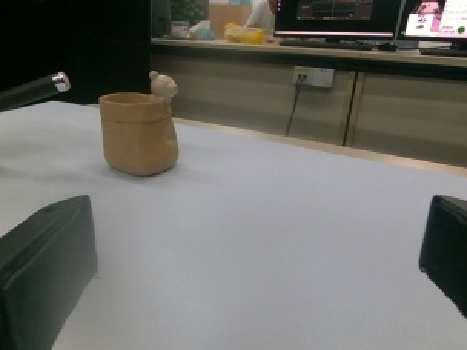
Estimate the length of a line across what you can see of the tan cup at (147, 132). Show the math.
True size ≈ 7.5 cm
Edges: (104, 136), (174, 130)
Size in pixels = sqrt((174 - 104)^2 + (136 - 130)^2) = 70 px
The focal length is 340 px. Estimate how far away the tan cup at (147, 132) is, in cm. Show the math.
Distance from the camera = focal length * true size / size in pixels = 340 * 7.5 / 70 = 36.4 cm
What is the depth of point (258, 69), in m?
1.537
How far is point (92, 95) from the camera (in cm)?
135.1
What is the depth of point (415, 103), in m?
1.338
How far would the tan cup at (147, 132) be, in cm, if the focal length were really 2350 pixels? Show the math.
Distance from the camera = focal length * true size / size in pixels = 2350 * 7.5 / 70 = 251.8 cm
